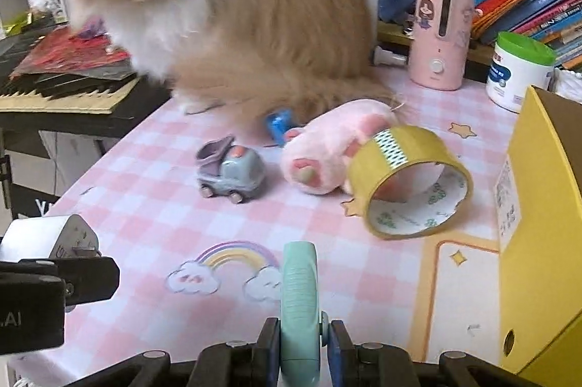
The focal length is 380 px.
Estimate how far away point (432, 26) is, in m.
0.432
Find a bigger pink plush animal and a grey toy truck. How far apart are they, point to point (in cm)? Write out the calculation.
Bigger pink plush animal: at (330, 146), depth ≈ 30.3 cm
Grey toy truck: at (231, 171), depth ≈ 31.7 cm
Offset in the image plane ≈ 8.6 cm
Depth offset = 31.7 - 30.3 = 1.4 cm
Distance = √(offset in the image plane² + depth offset²) = √(8.6² + 1.4²) = 8.7 cm
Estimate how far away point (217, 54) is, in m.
0.361
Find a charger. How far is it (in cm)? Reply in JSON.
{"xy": [42, 235], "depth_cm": 14.2}
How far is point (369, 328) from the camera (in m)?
0.249
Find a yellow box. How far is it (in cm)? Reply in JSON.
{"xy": [558, 247], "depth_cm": 17.5}
